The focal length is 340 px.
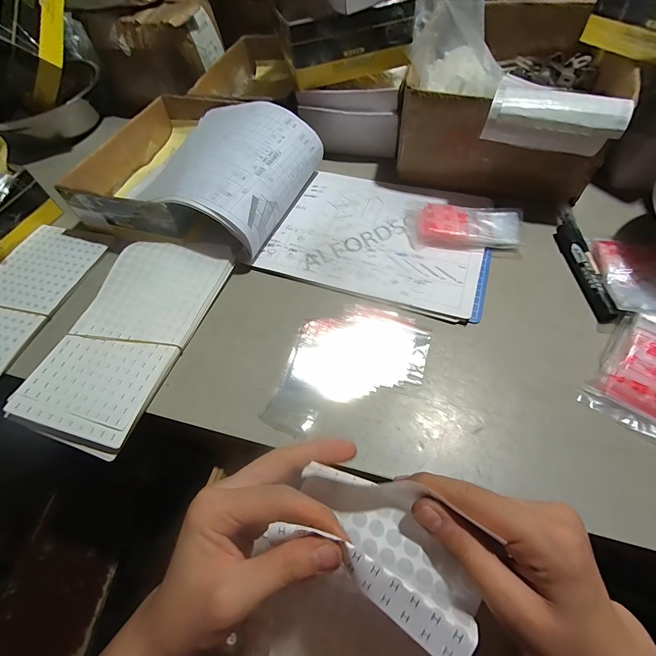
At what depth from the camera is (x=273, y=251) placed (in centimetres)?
43.9

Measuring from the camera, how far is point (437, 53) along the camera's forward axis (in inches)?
20.87

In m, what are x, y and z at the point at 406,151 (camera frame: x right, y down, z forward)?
(0.108, -0.241, 0.468)

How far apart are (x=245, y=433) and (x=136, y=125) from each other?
514mm

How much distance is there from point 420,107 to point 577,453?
0.413 m

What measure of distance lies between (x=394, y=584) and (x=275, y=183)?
41.4cm

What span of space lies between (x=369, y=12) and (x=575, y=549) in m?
0.597

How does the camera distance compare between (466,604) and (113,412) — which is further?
(113,412)

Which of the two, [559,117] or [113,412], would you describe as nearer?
[113,412]

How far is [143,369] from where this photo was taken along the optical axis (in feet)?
1.134

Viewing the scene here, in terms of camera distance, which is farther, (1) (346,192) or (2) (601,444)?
(1) (346,192)

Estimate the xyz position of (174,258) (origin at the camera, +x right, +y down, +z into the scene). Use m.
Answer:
(-0.188, -0.085, 0.420)

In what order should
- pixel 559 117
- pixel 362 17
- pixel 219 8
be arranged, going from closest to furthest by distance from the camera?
pixel 559 117 < pixel 362 17 < pixel 219 8

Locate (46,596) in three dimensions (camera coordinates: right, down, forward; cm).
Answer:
(-41.6, 39.6, 50.6)

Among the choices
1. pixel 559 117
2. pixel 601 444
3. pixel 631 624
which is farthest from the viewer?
pixel 559 117

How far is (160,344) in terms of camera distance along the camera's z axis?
1.173ft

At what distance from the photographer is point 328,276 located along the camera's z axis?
0.417m

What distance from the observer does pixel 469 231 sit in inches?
16.44

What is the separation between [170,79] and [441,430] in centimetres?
71.6

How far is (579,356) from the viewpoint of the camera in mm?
340

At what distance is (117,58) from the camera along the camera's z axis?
0.602 metres

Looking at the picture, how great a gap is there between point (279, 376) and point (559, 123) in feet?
1.338

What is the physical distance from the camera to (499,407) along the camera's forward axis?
12.54 inches
